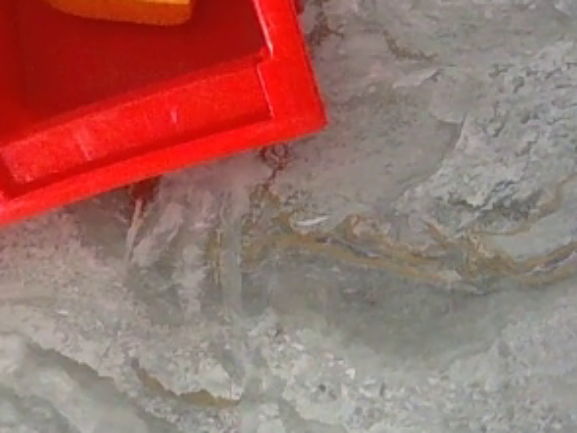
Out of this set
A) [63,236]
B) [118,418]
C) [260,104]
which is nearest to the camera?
[260,104]

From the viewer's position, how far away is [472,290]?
0.787 feet

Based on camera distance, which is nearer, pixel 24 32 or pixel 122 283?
pixel 122 283

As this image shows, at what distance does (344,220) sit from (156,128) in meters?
0.07

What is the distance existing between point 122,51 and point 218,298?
10.0 cm

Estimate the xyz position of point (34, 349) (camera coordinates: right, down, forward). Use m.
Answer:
(-0.091, 0.048, 0.266)

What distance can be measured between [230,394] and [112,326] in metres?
0.05

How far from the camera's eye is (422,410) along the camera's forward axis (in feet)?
0.77

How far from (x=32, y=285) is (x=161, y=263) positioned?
2.01 inches

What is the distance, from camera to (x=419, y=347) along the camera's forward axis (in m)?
0.24

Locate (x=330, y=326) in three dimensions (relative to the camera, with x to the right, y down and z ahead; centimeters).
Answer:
(1.3, 3.5, 24.6)

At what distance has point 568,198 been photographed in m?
0.24

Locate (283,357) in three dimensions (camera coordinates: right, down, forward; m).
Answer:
(-0.002, 0.046, 0.247)

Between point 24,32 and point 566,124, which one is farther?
point 24,32

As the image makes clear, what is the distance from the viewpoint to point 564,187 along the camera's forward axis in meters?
0.24

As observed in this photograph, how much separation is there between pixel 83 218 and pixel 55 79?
2.19 inches

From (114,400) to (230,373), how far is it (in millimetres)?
42

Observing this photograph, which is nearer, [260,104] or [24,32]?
[260,104]

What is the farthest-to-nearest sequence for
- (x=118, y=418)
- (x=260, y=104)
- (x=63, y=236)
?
(x=63, y=236)
(x=118, y=418)
(x=260, y=104)

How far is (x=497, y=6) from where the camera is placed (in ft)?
0.86

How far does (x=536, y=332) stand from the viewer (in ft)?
0.76

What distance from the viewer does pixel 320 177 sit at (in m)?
0.26

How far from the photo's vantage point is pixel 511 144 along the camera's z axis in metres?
0.25
